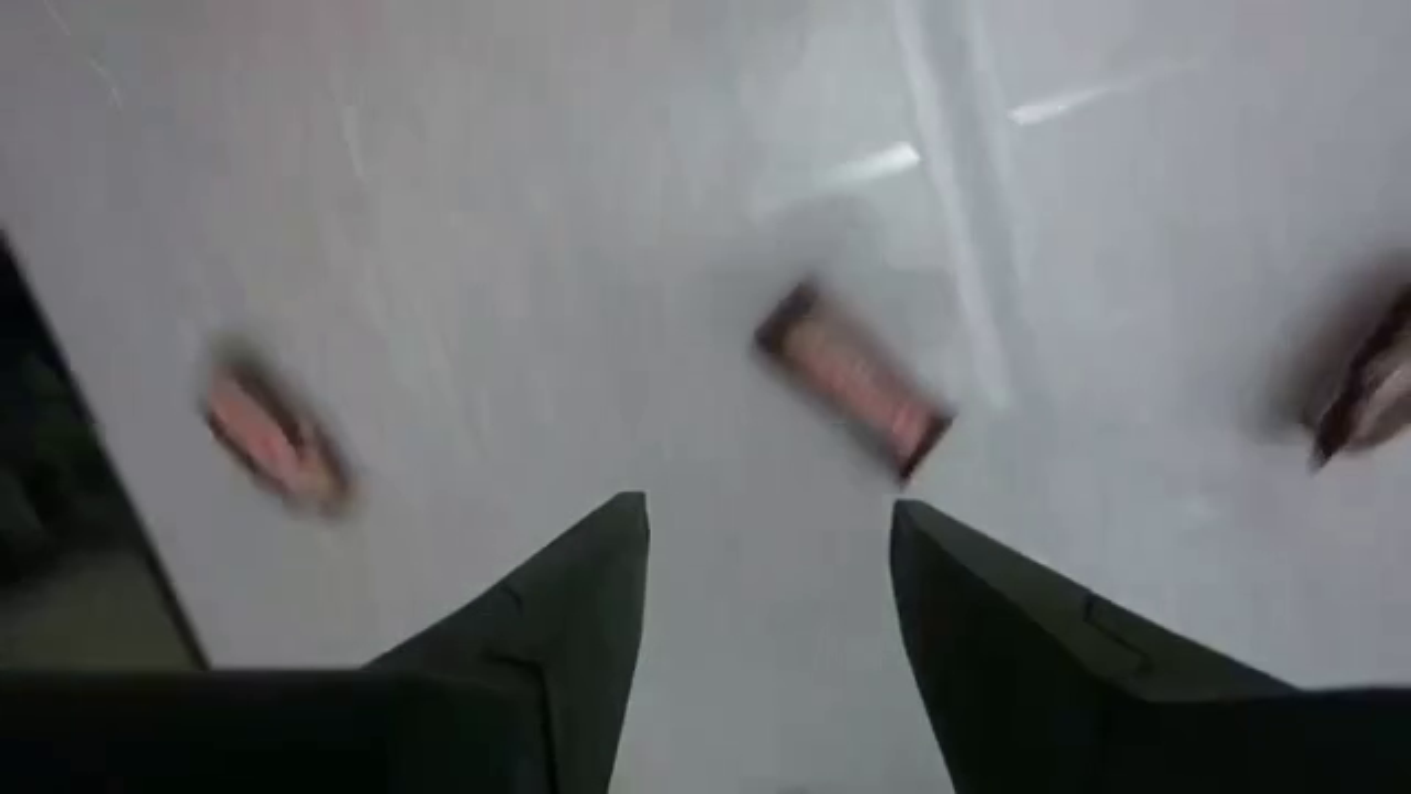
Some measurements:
Please estimate the real-world length of the dark brown candy bar at [830, 356], taking its longest visible dimension.
(A) 165 millimetres
(B) 84 millimetres
=> B
I'm curious how wide the dark brown candy bar at [830, 356] is.
(A) 17 millimetres
(B) 29 millimetres
(C) 10 millimetres
=> B
Please tell me the depth of the dark brown candy bar at [830, 356] as seen from the camera.
(A) 88 millimetres
(B) 281 millimetres
(C) 49 millimetres
(D) 157 millimetres
=> B
